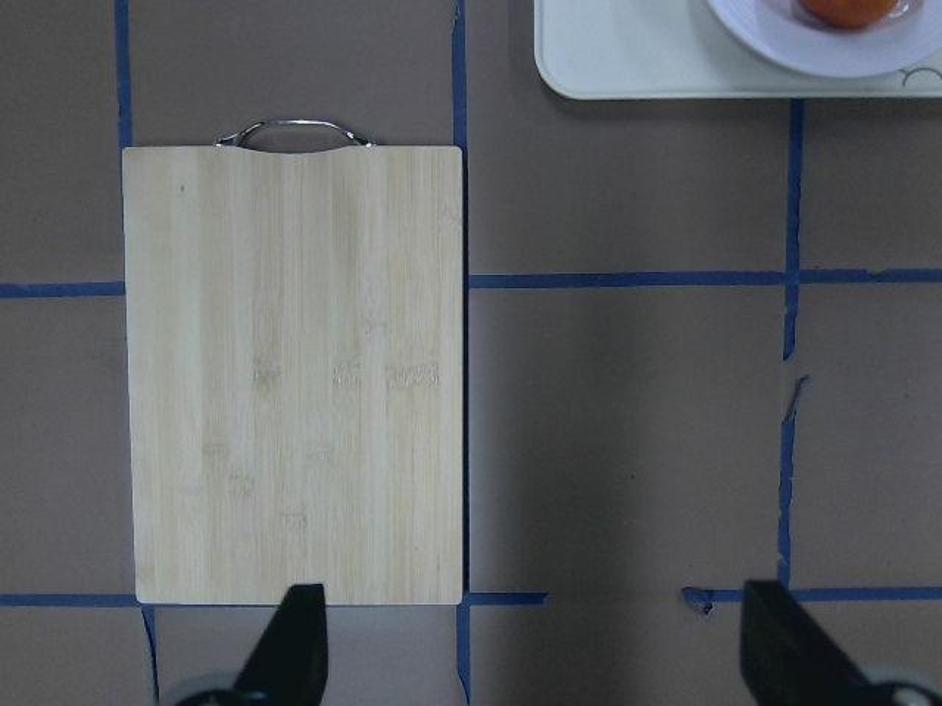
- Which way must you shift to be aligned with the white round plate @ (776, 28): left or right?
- right
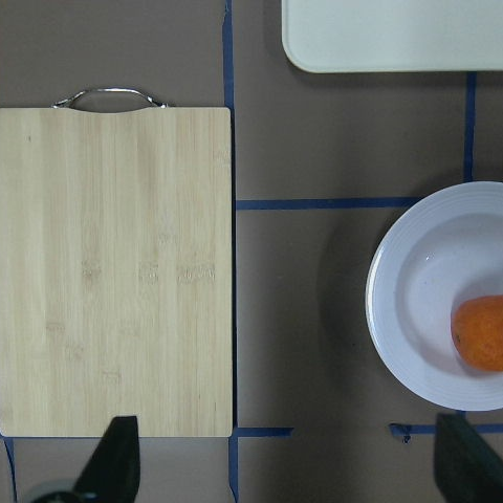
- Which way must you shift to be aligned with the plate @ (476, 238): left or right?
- right
